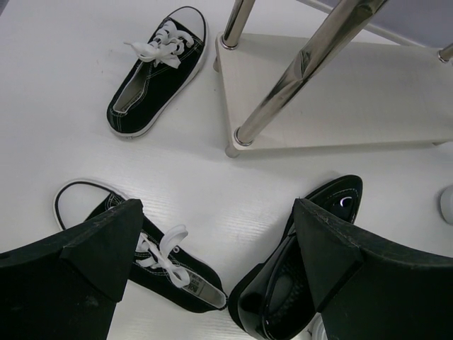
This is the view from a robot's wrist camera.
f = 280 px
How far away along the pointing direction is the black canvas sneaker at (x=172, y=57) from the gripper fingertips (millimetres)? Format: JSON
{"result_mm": 303}
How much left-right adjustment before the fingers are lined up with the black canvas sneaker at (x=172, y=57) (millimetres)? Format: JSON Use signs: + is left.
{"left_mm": 75}
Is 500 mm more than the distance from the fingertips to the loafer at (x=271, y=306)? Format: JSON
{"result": true}
